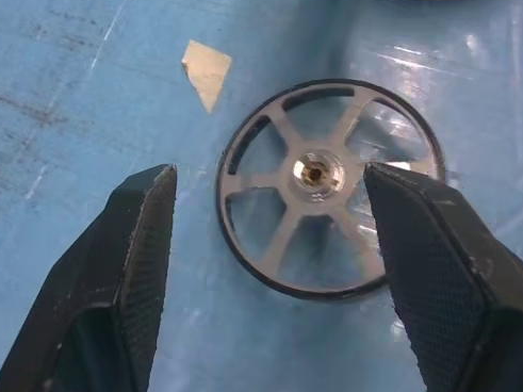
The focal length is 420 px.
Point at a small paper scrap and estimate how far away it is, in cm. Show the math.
Location: (205, 72)
Edges: (184, 69), (223, 84)
Size in the image = sqrt((223 - 184)^2 + (84 - 69)^2) = 42 px
Real size ≈ 2.1 cm
Distance from the camera = focal length * real size / size in the image = 420 * 2.1 / 42 = 21.0 cm
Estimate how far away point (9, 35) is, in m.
0.23
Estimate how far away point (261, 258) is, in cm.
16.7
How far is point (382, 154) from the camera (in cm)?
17.3
